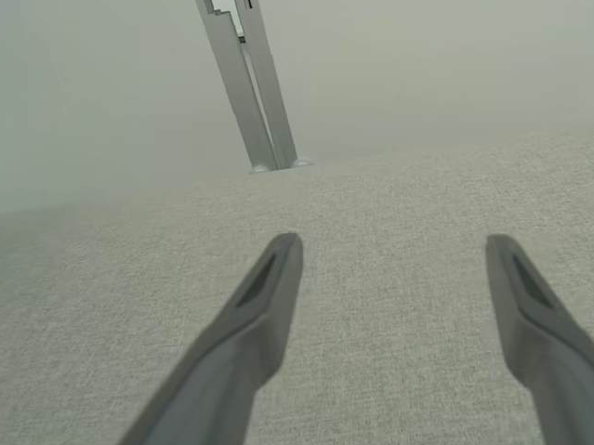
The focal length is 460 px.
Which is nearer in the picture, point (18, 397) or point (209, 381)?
point (209, 381)

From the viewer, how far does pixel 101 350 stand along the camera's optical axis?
0.264m

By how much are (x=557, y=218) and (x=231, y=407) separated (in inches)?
10.30

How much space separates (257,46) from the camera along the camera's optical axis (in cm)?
64.4

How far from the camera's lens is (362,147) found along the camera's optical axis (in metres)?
0.705

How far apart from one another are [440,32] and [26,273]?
54.1 cm

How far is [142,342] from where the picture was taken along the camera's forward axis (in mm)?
262

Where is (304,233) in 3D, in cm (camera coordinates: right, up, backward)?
(0.6, -0.8, -31.5)

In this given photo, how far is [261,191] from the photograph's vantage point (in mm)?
388

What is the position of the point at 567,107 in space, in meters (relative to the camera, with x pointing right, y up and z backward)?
(0.406, 0.174, -0.630)

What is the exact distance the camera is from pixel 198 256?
1.046 feet

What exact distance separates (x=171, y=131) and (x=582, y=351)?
71.8cm

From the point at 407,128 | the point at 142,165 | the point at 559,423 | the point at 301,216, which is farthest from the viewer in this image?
the point at 142,165

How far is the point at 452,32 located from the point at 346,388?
0.548 m

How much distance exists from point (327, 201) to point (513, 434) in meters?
0.212

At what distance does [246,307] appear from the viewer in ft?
0.287

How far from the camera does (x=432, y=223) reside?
11.47 inches

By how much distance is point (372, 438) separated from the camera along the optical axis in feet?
0.605

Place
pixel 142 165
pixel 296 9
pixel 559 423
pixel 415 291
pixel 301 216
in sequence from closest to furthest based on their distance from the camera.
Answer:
pixel 559 423 < pixel 415 291 < pixel 301 216 < pixel 296 9 < pixel 142 165

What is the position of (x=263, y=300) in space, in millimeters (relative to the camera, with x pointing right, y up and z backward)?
(-6, -14, -88)

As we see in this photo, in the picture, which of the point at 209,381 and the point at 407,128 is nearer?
the point at 209,381

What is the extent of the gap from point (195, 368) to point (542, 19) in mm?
675

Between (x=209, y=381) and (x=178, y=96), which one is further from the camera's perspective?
(x=178, y=96)
